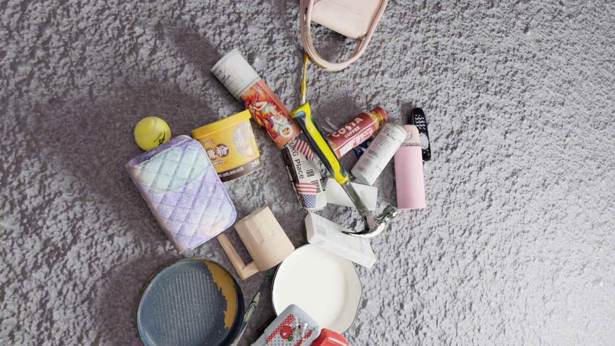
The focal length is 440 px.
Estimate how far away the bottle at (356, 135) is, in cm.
98.9
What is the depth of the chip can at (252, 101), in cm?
91.3
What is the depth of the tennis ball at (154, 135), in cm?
82.5
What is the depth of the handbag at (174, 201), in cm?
81.2
